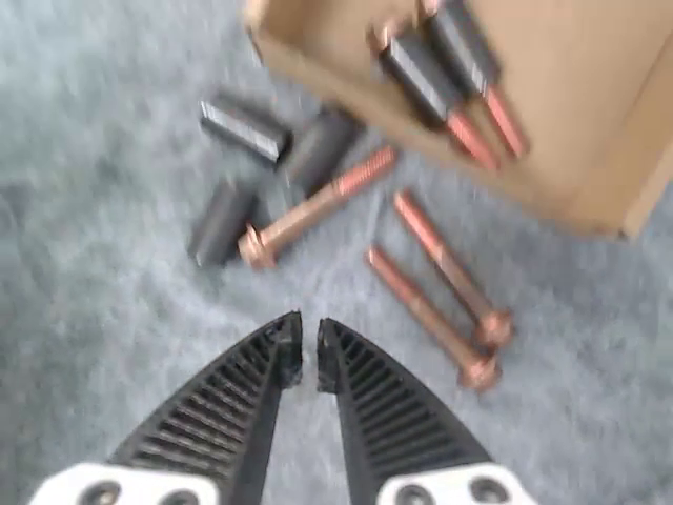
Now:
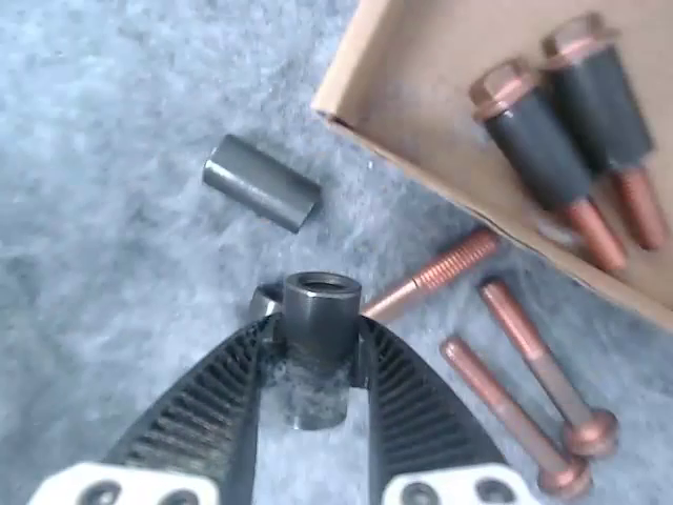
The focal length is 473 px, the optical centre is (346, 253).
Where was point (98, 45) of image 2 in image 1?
[94, 16]
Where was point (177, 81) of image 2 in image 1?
[152, 41]
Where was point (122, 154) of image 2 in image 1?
[106, 97]
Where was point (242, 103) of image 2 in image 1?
[204, 59]
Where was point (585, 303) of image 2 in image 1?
[481, 217]
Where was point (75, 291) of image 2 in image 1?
[56, 209]
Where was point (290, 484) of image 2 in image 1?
hidden
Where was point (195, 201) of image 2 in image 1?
[162, 134]
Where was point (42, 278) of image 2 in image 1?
[30, 197]
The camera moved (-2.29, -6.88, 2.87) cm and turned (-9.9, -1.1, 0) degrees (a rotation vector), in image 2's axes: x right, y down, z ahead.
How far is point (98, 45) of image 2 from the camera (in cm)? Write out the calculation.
Match in image 1: (94, 16)
Lens distortion: small
Without the rotation = (94, 16) rotated by (9.9, 1.1, 0) degrees = (78, -94)
Disparity in y = -94 − 45 = -139 px
Pixels from centre = -94 − 253 = -347 px
Depth = (focal length × move down − pixels from centre × move ahead) ÷ disparity = (473 × (-6.88) − (-347) × 2.87) ÷ (-139) = (-3254.24 − (-995.89)) ÷ (-139) = -2258.35 ÷ (-139) = 16.2 cm
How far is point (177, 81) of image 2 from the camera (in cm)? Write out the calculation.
Match in image 1: (152, 41)
Lens distortion: small
Without the rotation = (152, 41) rotated by (9.9, 1.1, 0) degrees = (144, -64)
Disparity in y = -64 − 81 = -145 px
Pixels from centre = -64 − 253 = -317 px
Depth = (focal length × move down − pixels from centre × move ahead) ÷ disparity = (473 × (-6.88) − (-317) × 2.87) ÷ (-145) = (-3254.24 − (-909.79)) ÷ (-145) = -2344.45 ÷ (-145) = 16.2 cm
